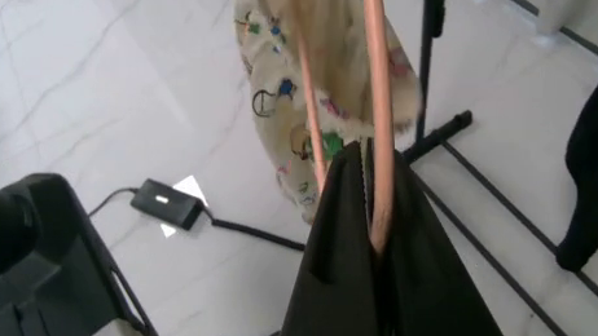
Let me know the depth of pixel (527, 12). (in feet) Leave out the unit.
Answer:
4.7
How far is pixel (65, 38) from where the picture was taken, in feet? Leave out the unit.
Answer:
6.0
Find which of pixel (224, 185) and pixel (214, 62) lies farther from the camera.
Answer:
pixel (214, 62)
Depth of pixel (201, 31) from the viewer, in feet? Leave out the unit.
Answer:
5.6
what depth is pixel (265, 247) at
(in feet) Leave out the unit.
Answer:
3.8
